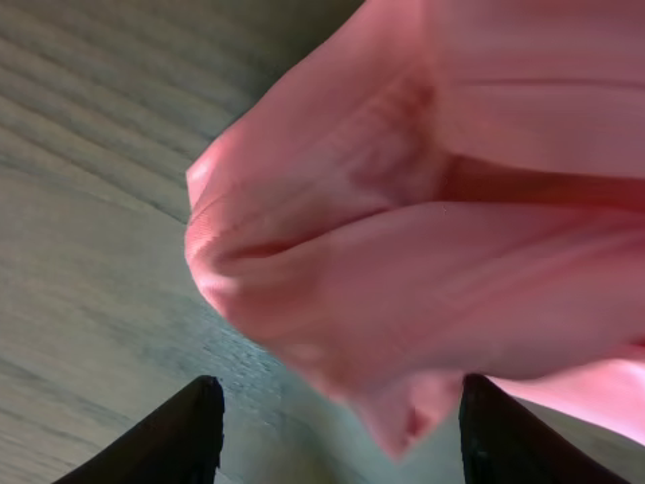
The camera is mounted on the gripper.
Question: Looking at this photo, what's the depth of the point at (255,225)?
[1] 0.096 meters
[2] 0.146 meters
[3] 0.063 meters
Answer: 1

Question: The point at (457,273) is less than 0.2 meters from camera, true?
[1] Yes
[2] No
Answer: 1

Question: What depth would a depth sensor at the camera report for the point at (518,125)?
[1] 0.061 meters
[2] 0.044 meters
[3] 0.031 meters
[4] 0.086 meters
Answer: 4

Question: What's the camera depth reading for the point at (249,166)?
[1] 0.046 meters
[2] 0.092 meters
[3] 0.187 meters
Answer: 2

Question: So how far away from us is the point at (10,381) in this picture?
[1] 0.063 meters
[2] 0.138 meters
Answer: 2

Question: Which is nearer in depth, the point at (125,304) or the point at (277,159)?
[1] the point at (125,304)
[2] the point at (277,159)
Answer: 2

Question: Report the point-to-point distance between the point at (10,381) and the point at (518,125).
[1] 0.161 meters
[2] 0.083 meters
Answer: 1

